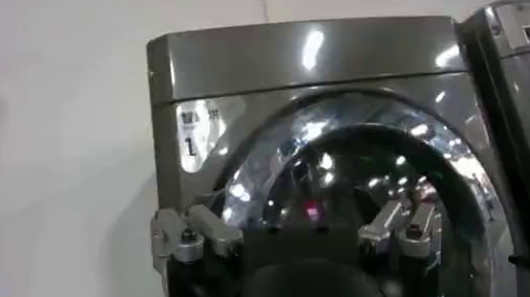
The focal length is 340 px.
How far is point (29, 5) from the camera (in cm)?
130.7
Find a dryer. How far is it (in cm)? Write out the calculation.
Pixel: (335, 200)
Endpoints: (156, 165), (495, 159)
Apparent size = √((495 − 156)² + (165 − 159)²) = 339 px
True size ≈ 67.2 cm
Distance from the camera = focal length × true size / apparent size = 340 × 67.2 / 339 = 67.4 cm
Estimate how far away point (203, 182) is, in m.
0.57
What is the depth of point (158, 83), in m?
0.62
